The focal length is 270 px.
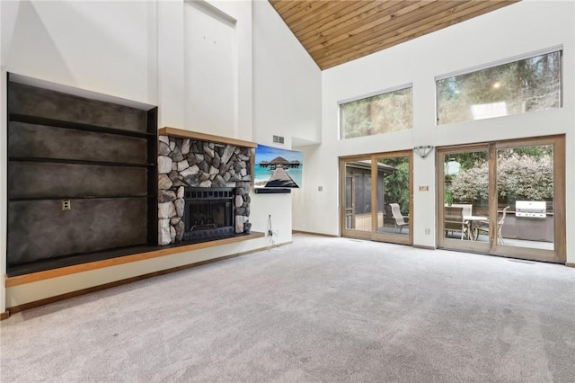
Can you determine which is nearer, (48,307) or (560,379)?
(560,379)

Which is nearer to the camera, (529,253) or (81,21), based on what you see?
(81,21)

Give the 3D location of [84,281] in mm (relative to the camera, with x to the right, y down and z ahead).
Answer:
(-2413, 1075, 3260)

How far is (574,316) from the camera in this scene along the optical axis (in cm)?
259

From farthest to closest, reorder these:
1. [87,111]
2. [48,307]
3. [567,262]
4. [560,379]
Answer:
[567,262] > [87,111] > [48,307] > [560,379]

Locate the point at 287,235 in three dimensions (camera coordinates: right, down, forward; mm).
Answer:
(10, 981, 6164)

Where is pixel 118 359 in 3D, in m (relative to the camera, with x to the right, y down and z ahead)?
(-1.21, 1.20, 1.95)

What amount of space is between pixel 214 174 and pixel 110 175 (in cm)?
142

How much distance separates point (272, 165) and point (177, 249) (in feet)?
8.53

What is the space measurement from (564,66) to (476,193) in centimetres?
237

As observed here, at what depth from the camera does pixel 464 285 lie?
3482 mm

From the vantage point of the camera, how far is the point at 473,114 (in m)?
5.23

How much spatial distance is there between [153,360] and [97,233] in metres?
2.35

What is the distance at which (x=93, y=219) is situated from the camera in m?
3.57

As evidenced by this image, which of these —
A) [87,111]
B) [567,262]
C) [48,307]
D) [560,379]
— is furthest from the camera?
[567,262]

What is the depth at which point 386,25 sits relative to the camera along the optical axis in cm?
564

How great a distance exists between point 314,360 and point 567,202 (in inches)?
199

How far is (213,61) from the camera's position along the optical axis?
15.5 ft

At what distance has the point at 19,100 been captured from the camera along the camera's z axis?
3000 mm

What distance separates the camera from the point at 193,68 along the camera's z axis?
4.43 meters

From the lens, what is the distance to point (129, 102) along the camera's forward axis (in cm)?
373

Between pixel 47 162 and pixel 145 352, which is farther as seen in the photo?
pixel 47 162

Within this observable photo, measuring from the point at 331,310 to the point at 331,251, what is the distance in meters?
2.76
